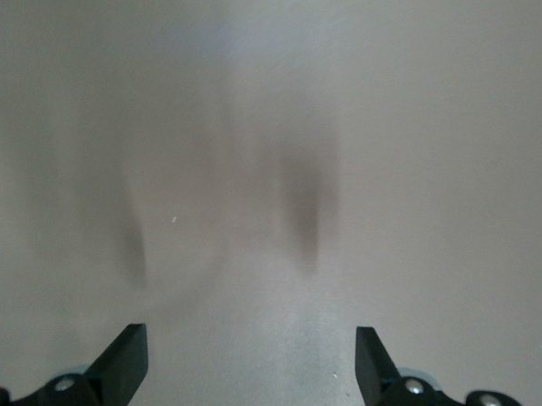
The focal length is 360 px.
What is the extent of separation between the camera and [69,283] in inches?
7.23

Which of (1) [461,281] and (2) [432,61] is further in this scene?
(1) [461,281]

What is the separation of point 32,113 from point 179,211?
0.08 metres

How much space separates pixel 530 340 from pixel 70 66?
30.1cm

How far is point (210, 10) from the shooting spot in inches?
6.68

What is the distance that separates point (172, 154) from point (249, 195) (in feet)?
0.14

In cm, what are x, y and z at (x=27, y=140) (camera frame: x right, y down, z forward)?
(-11.7, -3.0, 17.2)

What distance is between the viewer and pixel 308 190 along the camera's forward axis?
188mm

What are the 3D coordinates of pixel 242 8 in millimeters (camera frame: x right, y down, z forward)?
(-14, -94, 171)

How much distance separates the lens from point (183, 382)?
0.20 m

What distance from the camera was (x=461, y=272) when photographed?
203 millimetres

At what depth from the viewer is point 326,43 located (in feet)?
0.58

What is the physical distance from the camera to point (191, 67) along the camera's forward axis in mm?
173

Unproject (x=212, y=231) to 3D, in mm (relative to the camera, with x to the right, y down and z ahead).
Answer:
(-30, 15, 186)

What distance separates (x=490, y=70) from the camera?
0.19m

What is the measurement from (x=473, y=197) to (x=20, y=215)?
0.788ft

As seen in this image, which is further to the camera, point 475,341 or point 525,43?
point 475,341

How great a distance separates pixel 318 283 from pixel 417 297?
61mm

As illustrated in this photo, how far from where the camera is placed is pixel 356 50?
0.588 ft

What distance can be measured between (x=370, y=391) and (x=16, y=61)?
0.679ft
